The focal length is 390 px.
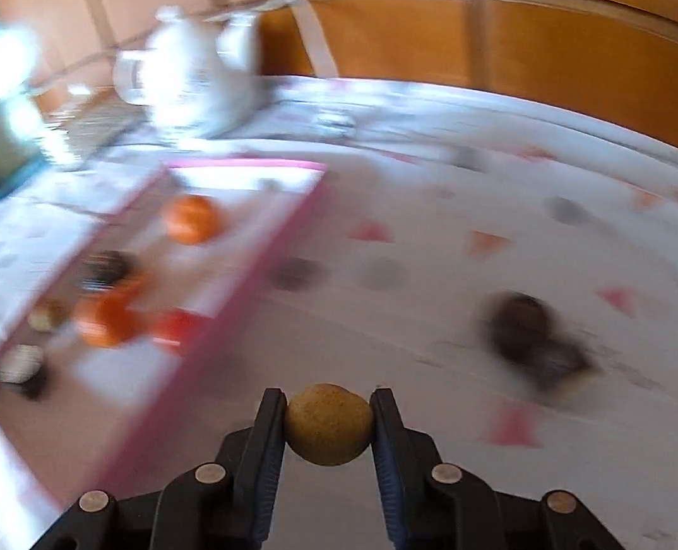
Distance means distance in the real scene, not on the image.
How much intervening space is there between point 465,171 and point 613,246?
13.7 centimetres

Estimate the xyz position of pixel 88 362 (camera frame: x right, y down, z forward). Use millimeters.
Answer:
(-176, 60, 228)

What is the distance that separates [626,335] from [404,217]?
0.589 ft

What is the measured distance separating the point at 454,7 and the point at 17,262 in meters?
0.608

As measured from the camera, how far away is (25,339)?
0.798 feet

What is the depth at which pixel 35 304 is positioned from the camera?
0.829ft

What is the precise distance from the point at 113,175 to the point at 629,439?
0.619 meters

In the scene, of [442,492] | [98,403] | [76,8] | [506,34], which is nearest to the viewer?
[442,492]

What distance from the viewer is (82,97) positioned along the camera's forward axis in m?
0.541

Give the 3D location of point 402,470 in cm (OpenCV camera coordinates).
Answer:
(1.4, 4.3, 7.8)

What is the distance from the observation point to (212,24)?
407 mm

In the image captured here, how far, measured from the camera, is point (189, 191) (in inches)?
14.56

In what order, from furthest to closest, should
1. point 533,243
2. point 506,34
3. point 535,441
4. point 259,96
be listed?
point 259,96 → point 506,34 → point 533,243 → point 535,441

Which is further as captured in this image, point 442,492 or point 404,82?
point 404,82

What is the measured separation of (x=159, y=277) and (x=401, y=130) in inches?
10.95

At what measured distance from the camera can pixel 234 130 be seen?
46.6 centimetres

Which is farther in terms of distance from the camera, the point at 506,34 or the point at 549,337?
the point at 506,34

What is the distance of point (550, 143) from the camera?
327 mm

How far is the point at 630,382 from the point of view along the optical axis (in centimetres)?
16.8

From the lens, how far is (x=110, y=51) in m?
0.654

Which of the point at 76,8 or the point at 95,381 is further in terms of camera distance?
the point at 76,8

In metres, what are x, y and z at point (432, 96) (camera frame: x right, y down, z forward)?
(0.109, -0.207, 0.406)

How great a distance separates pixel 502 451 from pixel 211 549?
14.7cm
